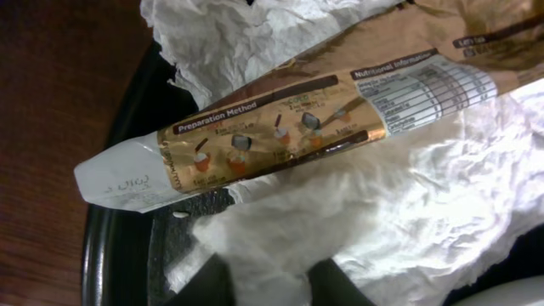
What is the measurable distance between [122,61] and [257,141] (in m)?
0.073

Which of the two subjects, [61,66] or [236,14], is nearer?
[236,14]

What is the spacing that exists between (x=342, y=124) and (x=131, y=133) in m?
0.072

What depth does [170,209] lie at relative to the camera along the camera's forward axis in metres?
0.107

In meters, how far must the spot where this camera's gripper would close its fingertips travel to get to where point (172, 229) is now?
0.040

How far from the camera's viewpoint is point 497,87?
0.079 metres

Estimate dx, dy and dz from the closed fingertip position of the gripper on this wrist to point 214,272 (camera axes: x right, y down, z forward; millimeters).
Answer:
(-15, -3, -21)

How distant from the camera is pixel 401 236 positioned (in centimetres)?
8.3

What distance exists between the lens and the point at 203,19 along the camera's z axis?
0.088 m

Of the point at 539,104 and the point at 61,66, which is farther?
the point at 61,66

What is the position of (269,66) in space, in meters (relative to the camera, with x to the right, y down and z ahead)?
(0.000, -0.027, 0.088)

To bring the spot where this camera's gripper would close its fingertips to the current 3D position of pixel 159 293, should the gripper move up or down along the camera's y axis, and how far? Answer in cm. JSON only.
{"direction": "down", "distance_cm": 2.0}

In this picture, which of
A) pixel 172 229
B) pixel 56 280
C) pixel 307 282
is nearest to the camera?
pixel 307 282

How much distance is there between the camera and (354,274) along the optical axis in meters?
0.082

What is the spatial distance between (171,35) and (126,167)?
4.5 centimetres

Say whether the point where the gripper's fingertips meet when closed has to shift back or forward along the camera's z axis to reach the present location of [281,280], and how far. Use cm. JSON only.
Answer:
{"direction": "back", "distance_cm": 2.0}

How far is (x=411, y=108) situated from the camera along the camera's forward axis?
78mm

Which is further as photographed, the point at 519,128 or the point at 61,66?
the point at 61,66

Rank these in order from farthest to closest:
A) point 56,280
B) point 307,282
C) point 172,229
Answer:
point 56,280, point 172,229, point 307,282

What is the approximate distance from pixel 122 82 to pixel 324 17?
8.2cm

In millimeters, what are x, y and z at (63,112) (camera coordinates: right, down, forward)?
(-87, -17, 116)

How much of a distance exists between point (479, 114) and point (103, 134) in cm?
13.9

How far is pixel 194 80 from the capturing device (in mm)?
92

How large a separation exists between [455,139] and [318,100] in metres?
0.044

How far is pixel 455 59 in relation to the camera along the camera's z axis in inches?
3.24

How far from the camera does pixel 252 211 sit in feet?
0.253

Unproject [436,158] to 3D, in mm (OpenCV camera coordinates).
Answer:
(51, 2, 83)
